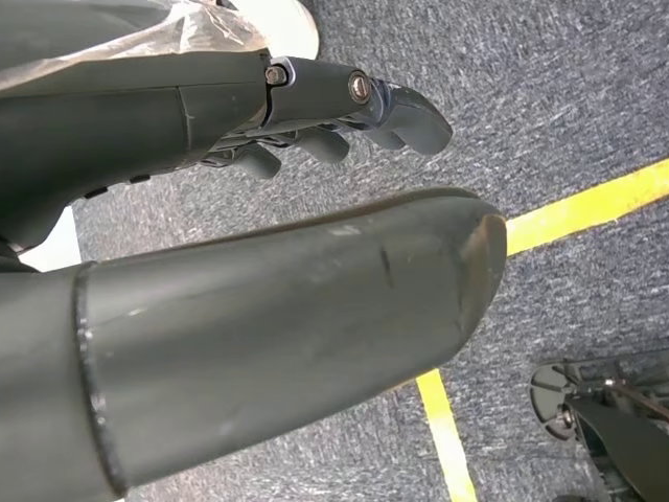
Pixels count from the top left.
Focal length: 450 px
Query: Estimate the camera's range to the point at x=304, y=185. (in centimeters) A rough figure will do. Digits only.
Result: 85
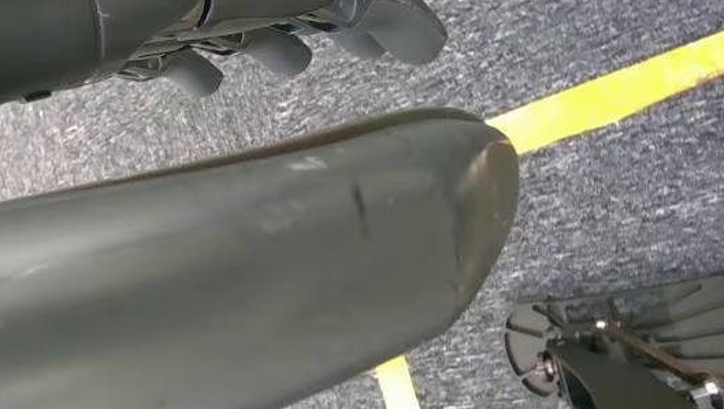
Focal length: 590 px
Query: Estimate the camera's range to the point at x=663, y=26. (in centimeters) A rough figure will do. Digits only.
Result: 56
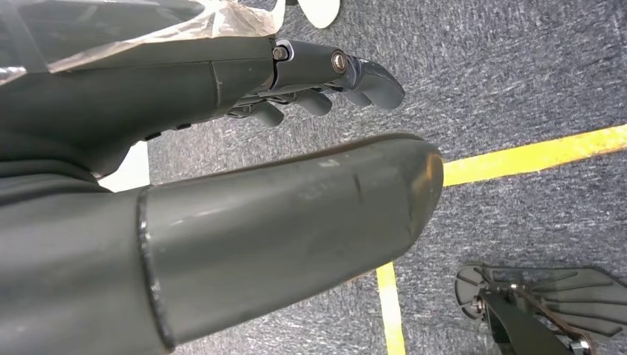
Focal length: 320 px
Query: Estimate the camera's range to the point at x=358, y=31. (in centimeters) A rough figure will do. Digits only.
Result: 74
